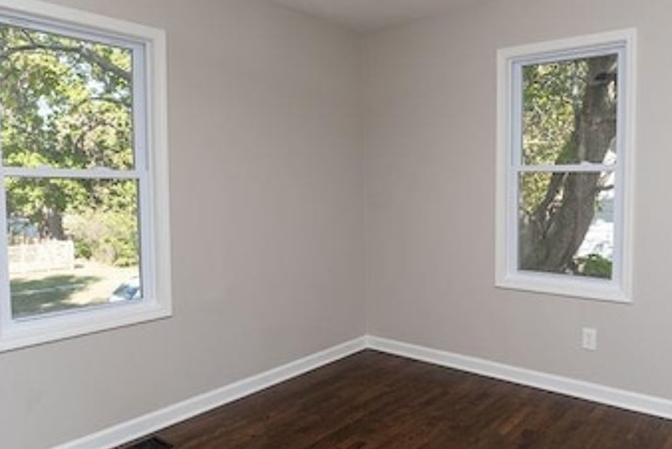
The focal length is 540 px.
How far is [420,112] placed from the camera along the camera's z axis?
12.9 feet

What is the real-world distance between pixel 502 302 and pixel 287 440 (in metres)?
1.63

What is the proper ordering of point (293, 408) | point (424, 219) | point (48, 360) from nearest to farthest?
point (48, 360) → point (293, 408) → point (424, 219)

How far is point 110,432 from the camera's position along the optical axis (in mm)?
3026

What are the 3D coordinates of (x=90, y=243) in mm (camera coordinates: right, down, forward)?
(-1256, 98, 3083)

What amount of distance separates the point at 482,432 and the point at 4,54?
300cm

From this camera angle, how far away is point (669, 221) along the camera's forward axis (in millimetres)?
2813

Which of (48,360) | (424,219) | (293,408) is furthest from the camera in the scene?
(424,219)

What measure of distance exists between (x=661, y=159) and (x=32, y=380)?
11.1 feet

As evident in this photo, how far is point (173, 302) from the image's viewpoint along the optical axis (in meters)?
3.26

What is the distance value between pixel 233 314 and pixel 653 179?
2641 mm

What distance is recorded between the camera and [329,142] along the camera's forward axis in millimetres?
4088

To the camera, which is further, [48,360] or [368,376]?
[368,376]

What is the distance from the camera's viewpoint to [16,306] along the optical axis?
2846 mm

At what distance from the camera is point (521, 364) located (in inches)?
138

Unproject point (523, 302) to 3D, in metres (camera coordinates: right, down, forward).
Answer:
(1.26, 0.52, 3.47)

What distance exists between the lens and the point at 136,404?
10.3 ft

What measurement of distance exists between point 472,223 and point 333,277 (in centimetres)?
115

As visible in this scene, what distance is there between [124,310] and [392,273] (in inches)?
76.0

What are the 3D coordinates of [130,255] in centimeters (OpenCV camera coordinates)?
(-111, 17, 323)

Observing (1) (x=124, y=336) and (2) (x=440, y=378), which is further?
(2) (x=440, y=378)

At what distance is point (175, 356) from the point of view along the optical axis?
329 centimetres

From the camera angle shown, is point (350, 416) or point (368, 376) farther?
point (368, 376)
